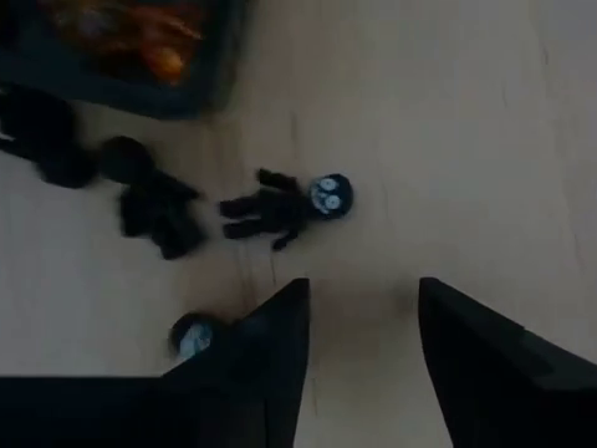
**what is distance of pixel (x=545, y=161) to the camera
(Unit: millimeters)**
106 millimeters

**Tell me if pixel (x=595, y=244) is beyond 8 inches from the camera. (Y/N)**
N

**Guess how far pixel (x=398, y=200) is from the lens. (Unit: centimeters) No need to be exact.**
11 centimeters

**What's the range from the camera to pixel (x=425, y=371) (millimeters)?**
106 millimeters

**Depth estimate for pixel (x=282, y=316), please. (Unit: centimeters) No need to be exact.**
8 centimeters

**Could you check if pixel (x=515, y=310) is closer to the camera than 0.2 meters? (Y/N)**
Y

